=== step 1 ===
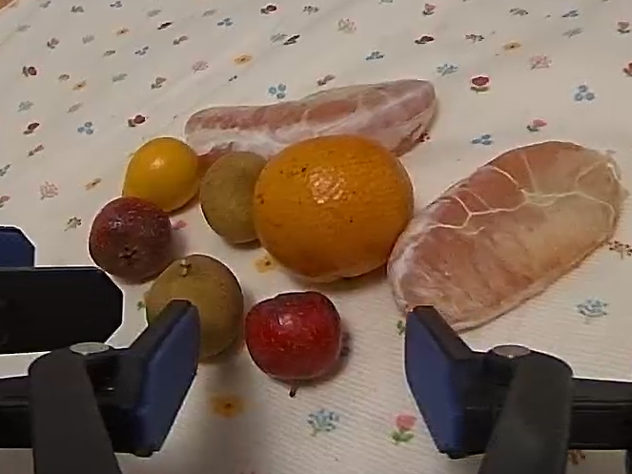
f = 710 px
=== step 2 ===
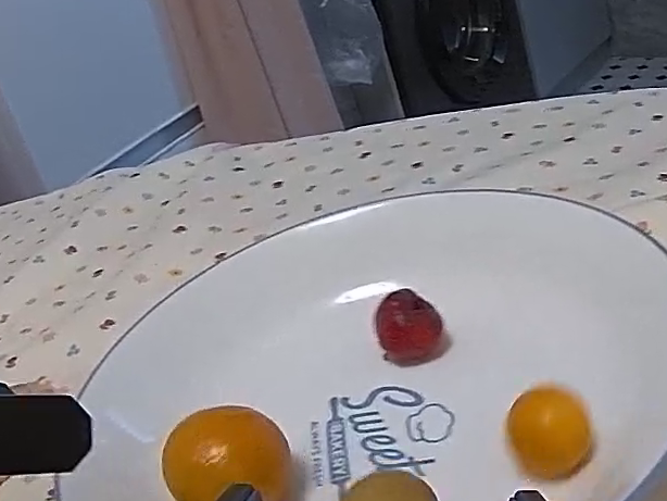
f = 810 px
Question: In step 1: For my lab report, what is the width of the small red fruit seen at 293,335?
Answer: Roughly 2.5 centimetres.

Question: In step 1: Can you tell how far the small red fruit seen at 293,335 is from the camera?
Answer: Depth: 16.9 centimetres.

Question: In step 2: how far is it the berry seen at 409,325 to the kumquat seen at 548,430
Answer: approx 7.9 centimetres

